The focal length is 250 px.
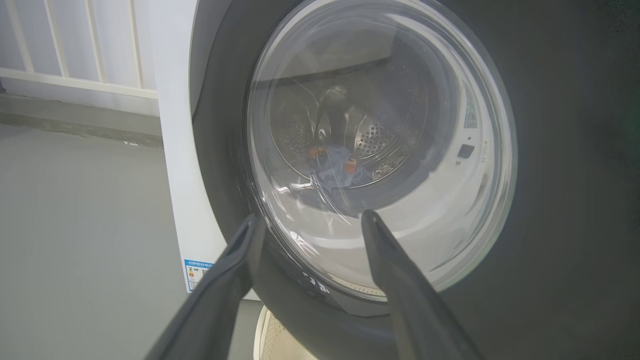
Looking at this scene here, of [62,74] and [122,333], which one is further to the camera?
[62,74]

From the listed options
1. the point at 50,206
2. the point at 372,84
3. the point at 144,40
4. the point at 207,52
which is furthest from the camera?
the point at 144,40

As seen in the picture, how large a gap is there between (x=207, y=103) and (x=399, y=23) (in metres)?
0.273

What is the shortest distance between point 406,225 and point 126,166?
1071 mm

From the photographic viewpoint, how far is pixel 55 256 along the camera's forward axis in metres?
0.583

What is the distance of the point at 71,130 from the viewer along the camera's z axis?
1029 millimetres

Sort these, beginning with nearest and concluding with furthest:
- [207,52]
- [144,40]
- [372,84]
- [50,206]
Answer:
[207,52] < [372,84] < [50,206] < [144,40]

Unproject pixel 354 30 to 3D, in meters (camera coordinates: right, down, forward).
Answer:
(0.047, -0.194, 0.326)

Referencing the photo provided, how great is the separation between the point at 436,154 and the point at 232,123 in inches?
12.78

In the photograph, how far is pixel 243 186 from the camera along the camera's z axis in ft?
1.238

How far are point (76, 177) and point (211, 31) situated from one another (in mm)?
943

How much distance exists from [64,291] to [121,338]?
0.647ft

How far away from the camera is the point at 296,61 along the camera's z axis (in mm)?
343

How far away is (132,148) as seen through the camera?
3.489ft

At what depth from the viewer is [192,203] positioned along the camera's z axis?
17.22 inches

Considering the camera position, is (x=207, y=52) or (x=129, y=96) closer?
(x=207, y=52)

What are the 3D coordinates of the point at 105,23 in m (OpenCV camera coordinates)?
(-0.803, -0.570, 0.870)

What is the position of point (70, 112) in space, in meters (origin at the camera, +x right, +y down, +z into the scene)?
(-1.117, -0.281, 1.045)

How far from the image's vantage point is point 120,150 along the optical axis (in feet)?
3.377

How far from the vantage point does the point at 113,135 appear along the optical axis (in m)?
1.054

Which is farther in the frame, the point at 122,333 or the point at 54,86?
the point at 54,86

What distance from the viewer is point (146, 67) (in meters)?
0.956

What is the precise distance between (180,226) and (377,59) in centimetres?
45.1
